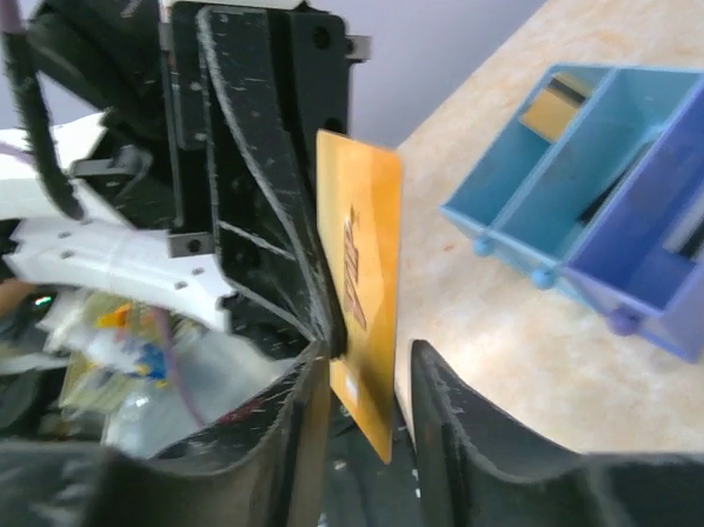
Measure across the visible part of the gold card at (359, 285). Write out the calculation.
True span ~ 8.5 cm
Edges: (359, 142), (359, 425)
Span in the image = 425 - 142 = 283 px
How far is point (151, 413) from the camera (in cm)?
82.4
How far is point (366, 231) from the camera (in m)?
0.136
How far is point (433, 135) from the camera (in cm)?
66.0
